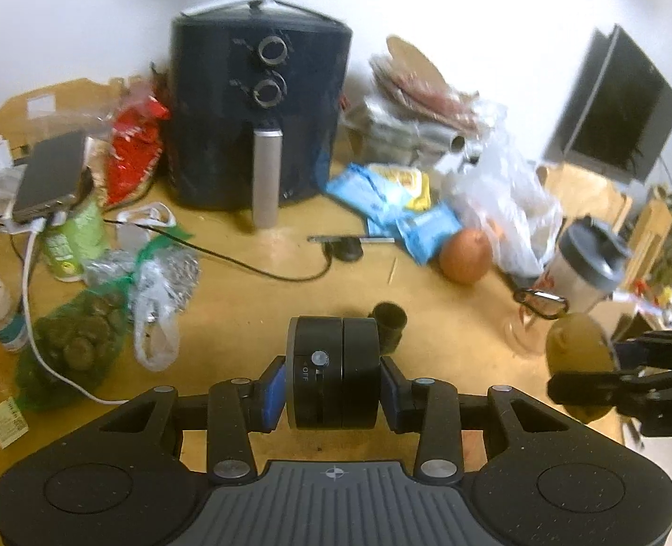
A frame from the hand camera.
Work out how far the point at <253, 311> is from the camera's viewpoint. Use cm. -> The scene depth at the point at <253, 311> is 35.1cm.
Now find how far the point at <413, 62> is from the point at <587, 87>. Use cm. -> Between the point at <587, 87> and the point at <413, 62>, the distance is 65.2cm.
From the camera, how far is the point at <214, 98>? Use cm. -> The point at <214, 98> lies at roughly 33.9cm from the camera.
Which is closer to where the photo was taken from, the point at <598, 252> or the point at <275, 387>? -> Between the point at <275, 387> and the point at <598, 252>, the nearer to the camera turns out to be the point at <275, 387>.
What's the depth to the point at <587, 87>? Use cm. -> From where the picture was taken, the point at <587, 87> is about 66.1cm away.
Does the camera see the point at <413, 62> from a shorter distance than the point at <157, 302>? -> nope
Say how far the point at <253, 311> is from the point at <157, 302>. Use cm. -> Measured point to point, the point at <253, 311> and the point at <157, 302> are 10.0cm apart.
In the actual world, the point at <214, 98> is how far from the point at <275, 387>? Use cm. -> The distance separating the point at <214, 98> and the point at <275, 387> is roughly 34.5cm.
